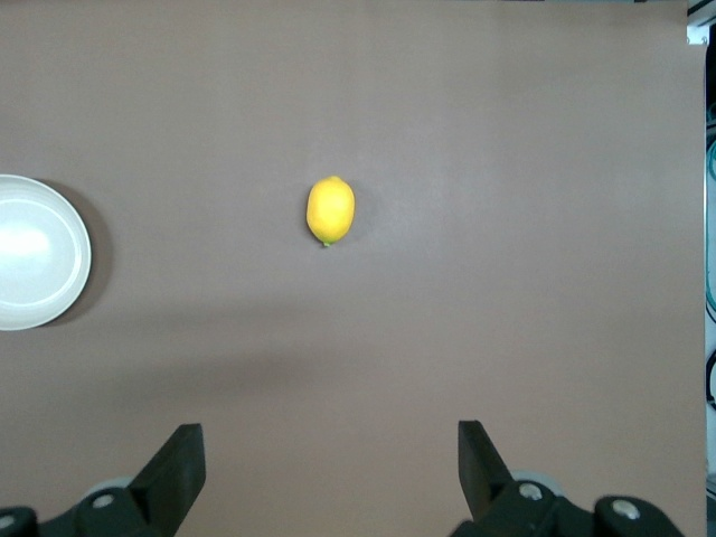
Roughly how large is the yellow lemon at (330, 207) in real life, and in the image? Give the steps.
True size ≈ 8.7 cm
Edge pixels: (330, 177), (330, 244)
Apparent size = 244 − 177 = 67 px
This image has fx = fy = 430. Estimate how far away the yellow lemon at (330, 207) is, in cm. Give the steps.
Depth = focal length × true size ÷ apparent size = 430 × 8.7 ÷ 67 = 55.8 cm
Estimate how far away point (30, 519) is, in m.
0.10
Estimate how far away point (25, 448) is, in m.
0.58
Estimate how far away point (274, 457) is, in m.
0.62
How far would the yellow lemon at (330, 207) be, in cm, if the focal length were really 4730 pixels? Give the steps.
Depth = focal length × true size ÷ apparent size = 4730 × 8.7 ÷ 67 = 614.2 cm
